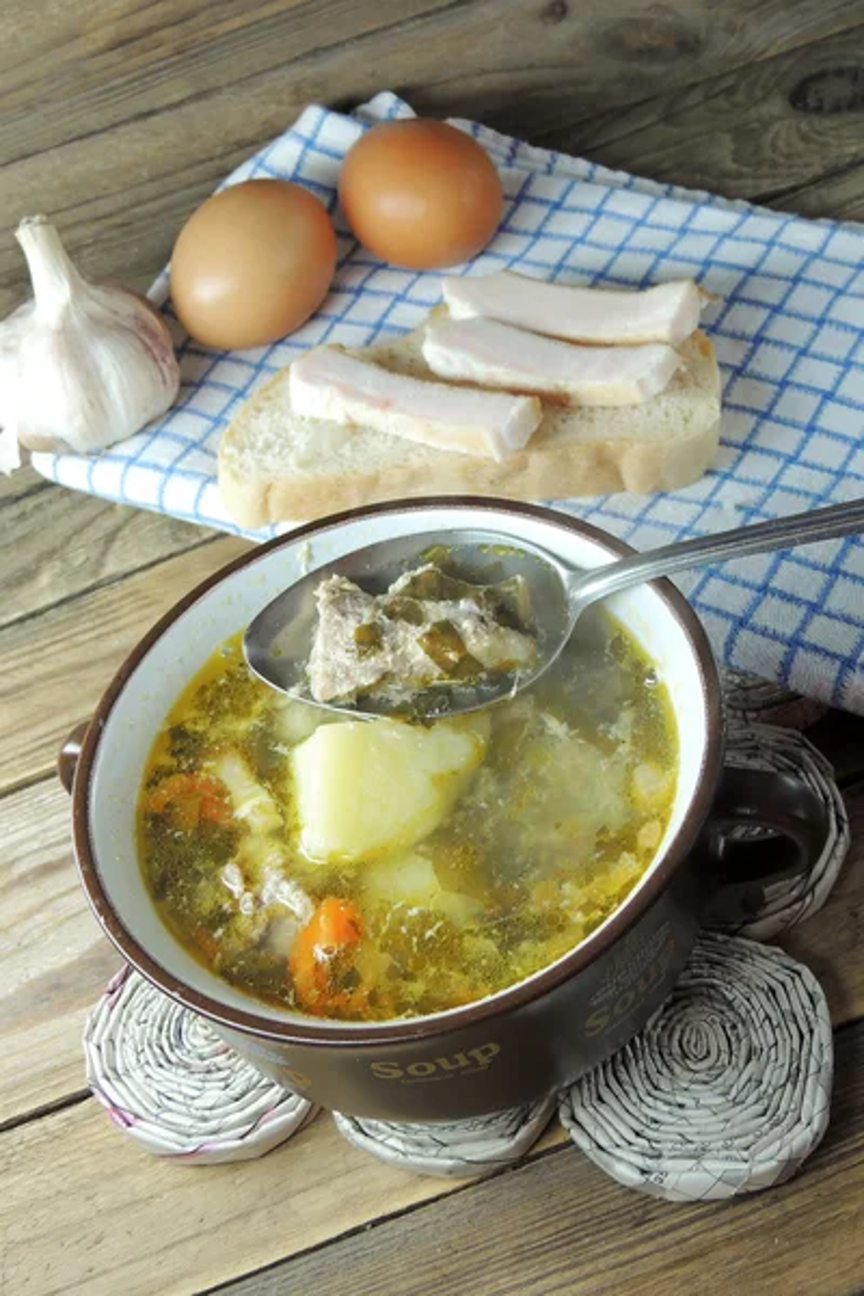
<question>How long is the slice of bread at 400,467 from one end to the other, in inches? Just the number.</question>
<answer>5.2</answer>
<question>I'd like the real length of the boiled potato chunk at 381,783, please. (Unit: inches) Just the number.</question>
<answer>1.6</answer>
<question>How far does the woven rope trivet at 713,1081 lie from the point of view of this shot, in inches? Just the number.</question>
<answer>18.1</answer>
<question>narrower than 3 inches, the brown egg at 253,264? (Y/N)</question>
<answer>Y</answer>
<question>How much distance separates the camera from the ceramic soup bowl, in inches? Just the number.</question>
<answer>16.1</answer>
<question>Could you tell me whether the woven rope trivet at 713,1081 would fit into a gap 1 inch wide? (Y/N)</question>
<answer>N</answer>
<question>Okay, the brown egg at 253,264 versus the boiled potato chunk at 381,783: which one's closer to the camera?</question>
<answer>boiled potato chunk</answer>
